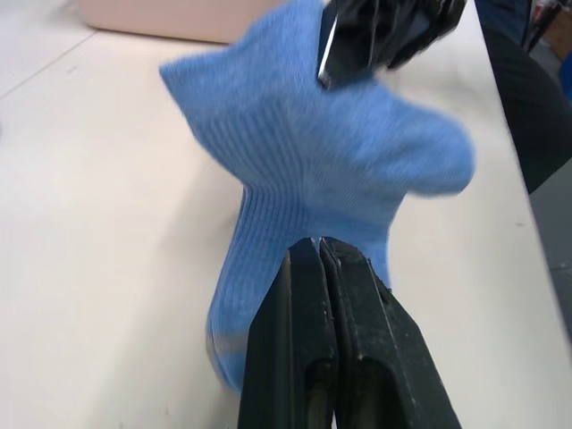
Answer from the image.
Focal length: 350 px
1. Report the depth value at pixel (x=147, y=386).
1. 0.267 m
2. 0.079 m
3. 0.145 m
3.
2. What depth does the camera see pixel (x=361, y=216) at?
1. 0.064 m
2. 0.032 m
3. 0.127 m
3.
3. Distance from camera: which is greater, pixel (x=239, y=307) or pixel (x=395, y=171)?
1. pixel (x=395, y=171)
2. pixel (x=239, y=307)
2.
